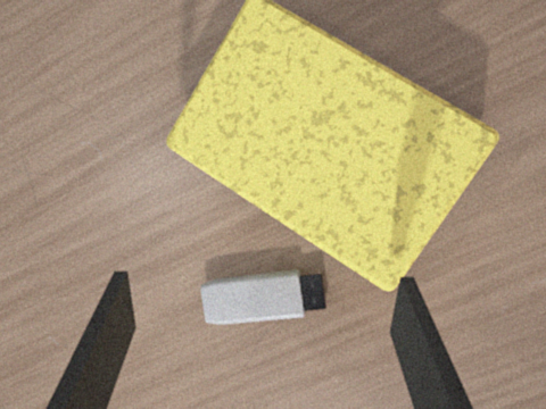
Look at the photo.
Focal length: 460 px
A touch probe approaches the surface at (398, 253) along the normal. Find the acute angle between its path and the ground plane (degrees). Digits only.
90
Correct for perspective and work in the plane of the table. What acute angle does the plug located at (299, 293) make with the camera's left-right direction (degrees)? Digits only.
9
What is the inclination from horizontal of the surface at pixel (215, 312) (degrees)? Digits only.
4
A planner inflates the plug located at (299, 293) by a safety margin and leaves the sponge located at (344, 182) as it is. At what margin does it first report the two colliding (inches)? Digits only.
0.5
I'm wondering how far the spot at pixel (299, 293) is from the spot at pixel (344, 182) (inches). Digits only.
2.0
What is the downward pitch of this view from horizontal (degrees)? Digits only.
79
